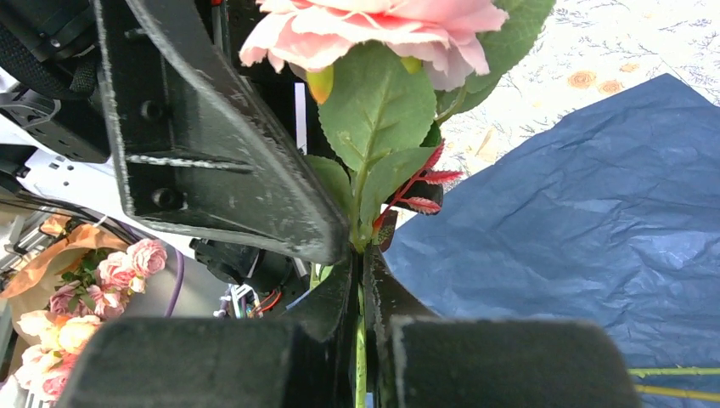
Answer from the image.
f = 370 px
In terms of distance to the camera, between the spot at x=213, y=287 and the spot at x=696, y=204 the larger belongs to the spot at x=213, y=287.
In terms of distance to the camera, between the spot at x=308, y=223 and the spot at x=76, y=256 the larger belongs to the spot at x=76, y=256.
In terms of distance to the camera, between the spot at x=527, y=33 and the spot at x=621, y=233 the larger belongs to the spot at x=621, y=233.
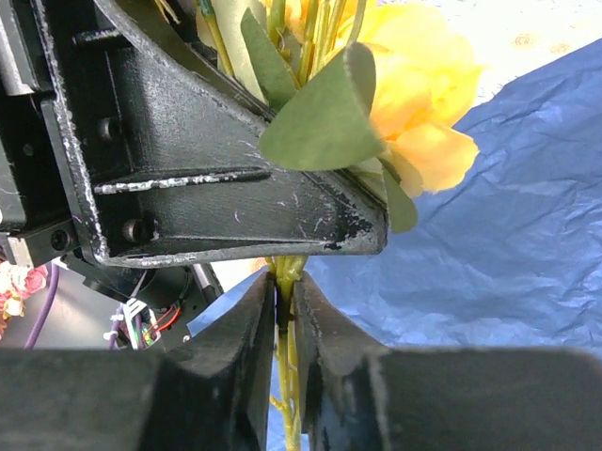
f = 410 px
In terms of distance to the camera, between the spot at x=310, y=136 and the spot at x=87, y=236 the larger belongs to the spot at x=87, y=236.
In terms of distance to the camera, between the spot at x=92, y=390 and the spot at x=207, y=74 the larger belongs to the spot at x=207, y=74.
In terms of distance to the camera, between the spot at x=141, y=213 and the spot at x=564, y=138 the larger belongs to the spot at x=564, y=138.
